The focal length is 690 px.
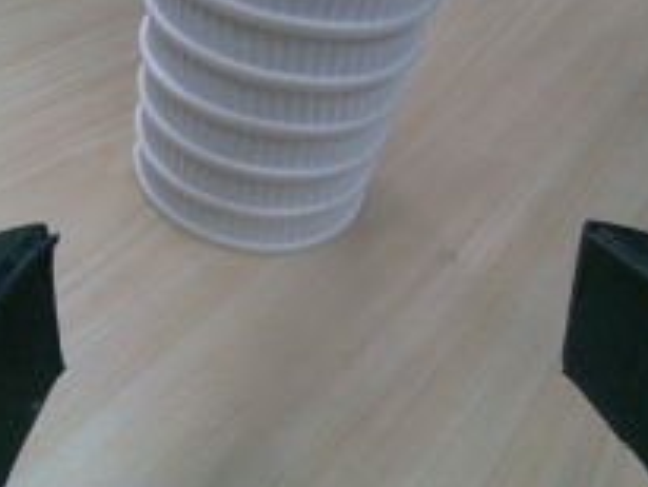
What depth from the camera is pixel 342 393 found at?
185 mm

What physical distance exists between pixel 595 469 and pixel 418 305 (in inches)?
2.47

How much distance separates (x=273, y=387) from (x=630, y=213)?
0.162 m

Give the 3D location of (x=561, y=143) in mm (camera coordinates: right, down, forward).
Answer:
(96, -41, 290)

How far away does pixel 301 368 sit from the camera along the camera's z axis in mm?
186

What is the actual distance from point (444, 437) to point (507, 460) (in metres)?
0.017

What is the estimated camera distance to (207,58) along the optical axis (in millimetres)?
164

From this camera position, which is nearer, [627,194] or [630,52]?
[627,194]

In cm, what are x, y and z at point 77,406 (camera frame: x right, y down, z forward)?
(-6.0, 4.0, 16.2)

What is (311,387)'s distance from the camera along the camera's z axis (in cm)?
18.3

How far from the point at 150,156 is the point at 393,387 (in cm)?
9.7

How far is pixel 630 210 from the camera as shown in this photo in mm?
270

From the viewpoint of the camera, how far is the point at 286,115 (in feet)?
0.570

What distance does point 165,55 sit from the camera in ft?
0.573

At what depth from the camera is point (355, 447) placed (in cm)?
17.5

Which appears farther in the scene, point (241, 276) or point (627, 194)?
point (627, 194)

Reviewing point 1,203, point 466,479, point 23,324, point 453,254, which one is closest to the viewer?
point 23,324

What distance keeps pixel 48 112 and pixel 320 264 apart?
0.358 feet

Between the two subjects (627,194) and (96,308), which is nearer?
(96,308)

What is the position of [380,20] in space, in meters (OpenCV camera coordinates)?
(0.013, -0.052, 0.161)

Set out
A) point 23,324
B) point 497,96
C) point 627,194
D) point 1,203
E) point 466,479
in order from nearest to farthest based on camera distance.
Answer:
point 23,324 < point 466,479 < point 1,203 < point 627,194 < point 497,96

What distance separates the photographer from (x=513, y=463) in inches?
7.23

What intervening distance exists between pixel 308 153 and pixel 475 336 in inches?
2.95
